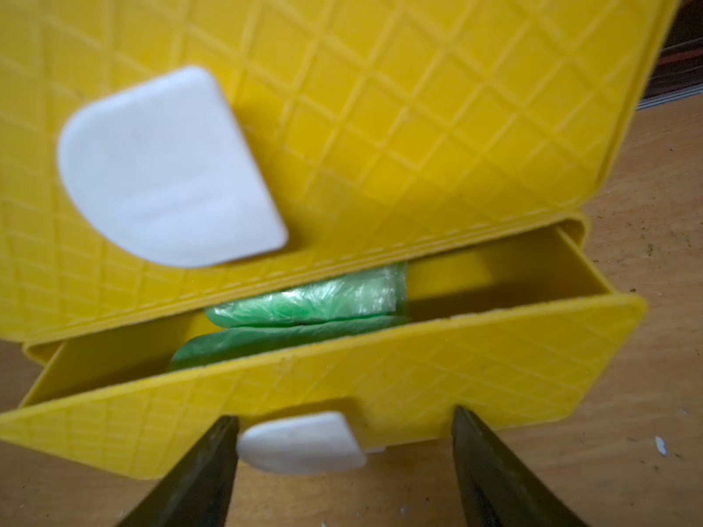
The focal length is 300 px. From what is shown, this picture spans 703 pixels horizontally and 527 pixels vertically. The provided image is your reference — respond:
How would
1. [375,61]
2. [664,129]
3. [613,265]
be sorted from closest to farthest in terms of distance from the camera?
[375,61] < [613,265] < [664,129]

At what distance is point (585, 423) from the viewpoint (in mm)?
176

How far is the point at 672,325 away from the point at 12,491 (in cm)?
49.5

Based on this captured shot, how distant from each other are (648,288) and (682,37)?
343mm

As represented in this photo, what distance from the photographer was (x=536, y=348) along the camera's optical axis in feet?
0.27

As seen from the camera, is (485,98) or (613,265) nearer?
(485,98)

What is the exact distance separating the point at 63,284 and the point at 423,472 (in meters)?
0.19

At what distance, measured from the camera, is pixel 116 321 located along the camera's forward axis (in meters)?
0.09

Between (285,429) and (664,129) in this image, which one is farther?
(664,129)

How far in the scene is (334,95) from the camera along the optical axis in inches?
2.25

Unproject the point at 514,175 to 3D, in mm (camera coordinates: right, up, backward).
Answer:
(38, 19, -70)

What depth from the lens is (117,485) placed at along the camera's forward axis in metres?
0.21

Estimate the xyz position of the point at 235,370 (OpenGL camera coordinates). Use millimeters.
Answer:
(-31, -27, -79)

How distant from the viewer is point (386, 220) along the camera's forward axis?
7.4cm

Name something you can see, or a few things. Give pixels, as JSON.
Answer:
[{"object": "green rolls", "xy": [304, 306]}]

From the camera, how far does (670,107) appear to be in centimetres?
35.2

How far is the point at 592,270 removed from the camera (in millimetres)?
86

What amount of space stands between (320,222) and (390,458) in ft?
0.55
